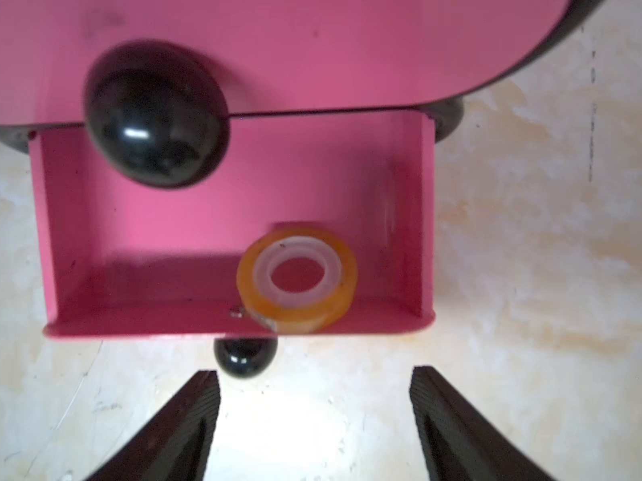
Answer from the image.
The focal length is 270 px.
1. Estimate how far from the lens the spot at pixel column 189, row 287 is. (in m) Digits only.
0.146
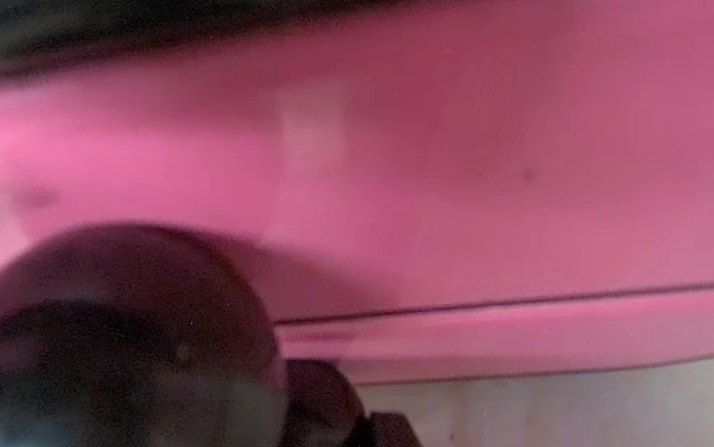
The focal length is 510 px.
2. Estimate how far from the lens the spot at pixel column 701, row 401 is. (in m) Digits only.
0.131
